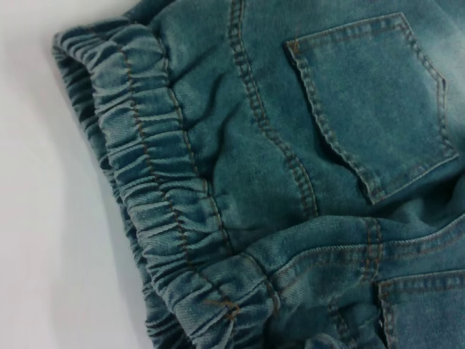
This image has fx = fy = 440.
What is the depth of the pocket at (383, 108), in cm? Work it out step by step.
Physical size ≈ 11.7 cm
Endpoints: (350, 24), (412, 182)
Size in pixels = √((412 − 350)² + (182 − 24)²) = 170 px
Distance = focal length × physical size ÷ size in pixels = 440 × 11.7 ÷ 170 = 30.3 cm
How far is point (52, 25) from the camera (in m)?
0.217
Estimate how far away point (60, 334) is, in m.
0.191
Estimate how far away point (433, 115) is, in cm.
33.0
